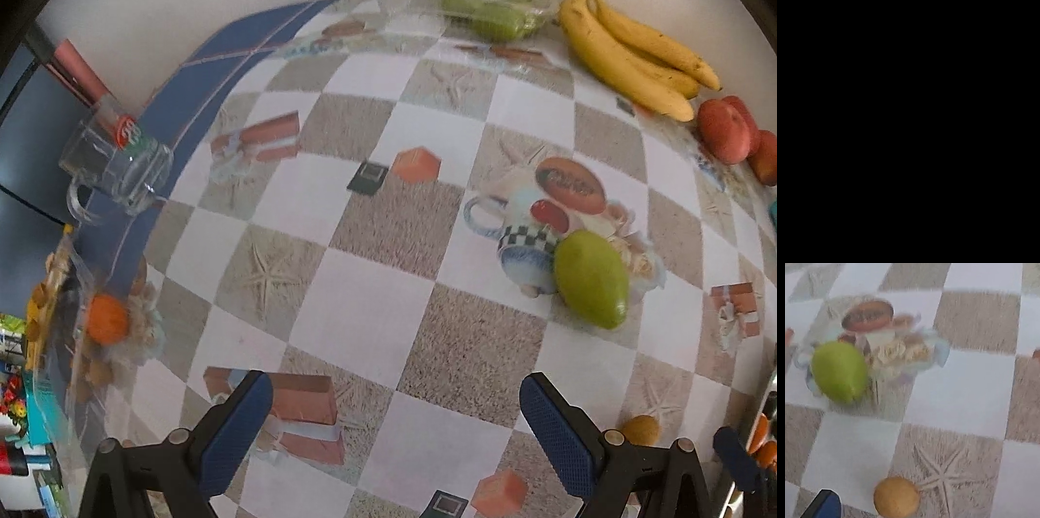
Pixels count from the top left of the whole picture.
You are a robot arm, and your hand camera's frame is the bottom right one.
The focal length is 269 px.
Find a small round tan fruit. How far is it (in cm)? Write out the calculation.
Position in the image: (896, 497)
Edges: (873, 492), (919, 504)
Span in pixels = √((919 − 873)² + (504 − 492)²) = 48 px
Real span ≈ 2.6 cm
Depth = focal length × real span / span in pixels = 269 × 2.6 / 48 = 14.6 cm
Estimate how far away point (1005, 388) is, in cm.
16.9
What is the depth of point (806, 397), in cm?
20.1
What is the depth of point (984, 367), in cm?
17.7
